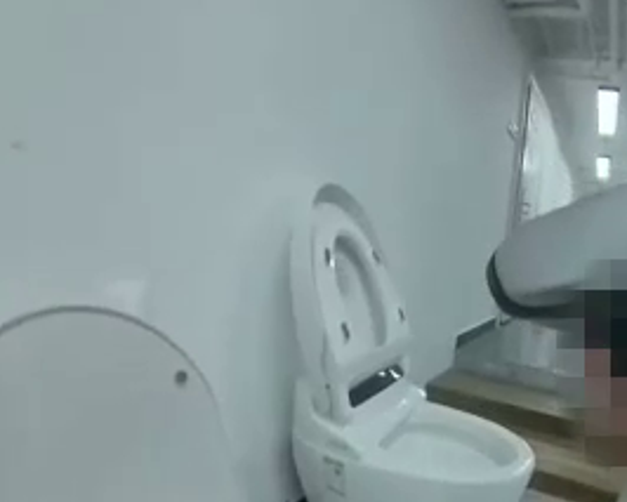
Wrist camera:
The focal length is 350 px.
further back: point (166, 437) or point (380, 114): point (380, 114)
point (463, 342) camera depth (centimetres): 208
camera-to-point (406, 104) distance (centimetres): 139
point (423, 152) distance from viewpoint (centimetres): 152
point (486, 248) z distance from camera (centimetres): 225
